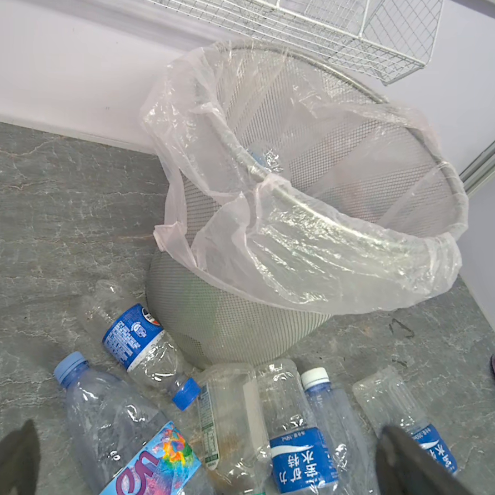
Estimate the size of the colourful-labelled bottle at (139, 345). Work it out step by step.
Real size ≈ 15.8 cm
Opposite edges: (92, 293), (192, 403)
Size in the image = √((192 - 92)² + (403 - 293)²) = 149 px
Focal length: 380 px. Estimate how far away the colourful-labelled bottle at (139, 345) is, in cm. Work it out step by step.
Distance = focal length · real size / size in the image = 380 · 15.8 / 149 = 40.3 cm
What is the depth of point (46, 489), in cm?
34.0
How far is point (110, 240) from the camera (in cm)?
53.2
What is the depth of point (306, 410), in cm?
40.8
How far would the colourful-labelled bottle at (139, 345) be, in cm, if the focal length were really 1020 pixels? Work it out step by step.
Distance = focal length · real size / size in the image = 1020 · 15.8 / 149 = 108.2 cm
